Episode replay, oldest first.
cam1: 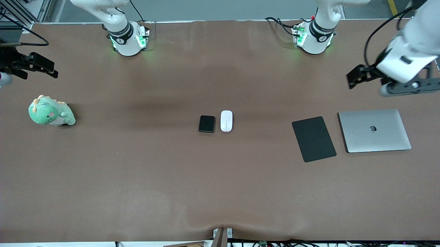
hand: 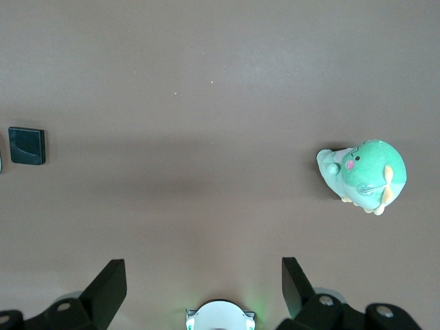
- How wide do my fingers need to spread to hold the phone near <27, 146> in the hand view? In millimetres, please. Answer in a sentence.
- The phone near <27, 146> in the hand view is roughly 78 mm across.
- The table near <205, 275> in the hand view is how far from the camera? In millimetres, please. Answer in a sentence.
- The table near <205, 275> in the hand view sits 699 mm from the camera.
